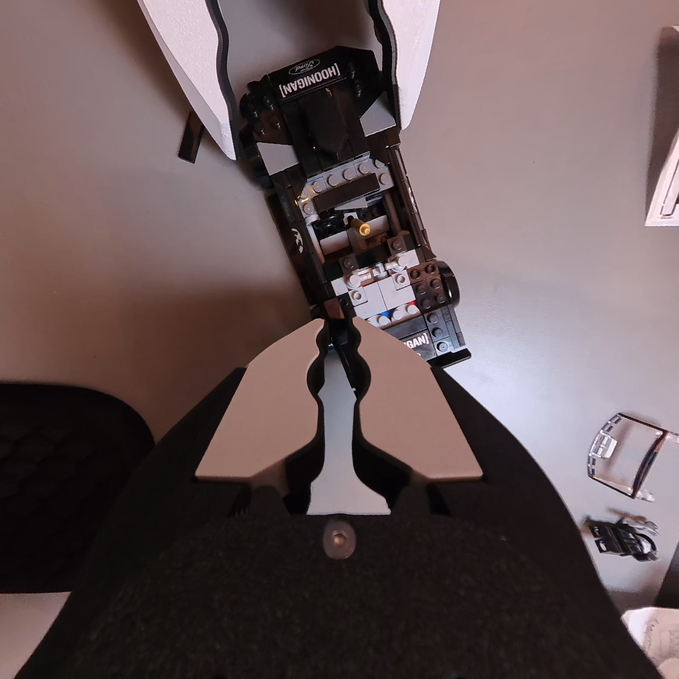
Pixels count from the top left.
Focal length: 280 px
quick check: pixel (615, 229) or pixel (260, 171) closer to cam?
pixel (260, 171)
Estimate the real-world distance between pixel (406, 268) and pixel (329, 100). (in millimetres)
83 millimeters
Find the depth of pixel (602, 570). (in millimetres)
206 millimeters
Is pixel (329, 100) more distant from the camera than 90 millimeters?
yes
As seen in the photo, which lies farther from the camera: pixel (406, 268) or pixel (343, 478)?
pixel (343, 478)
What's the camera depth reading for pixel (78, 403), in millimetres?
164 millimeters
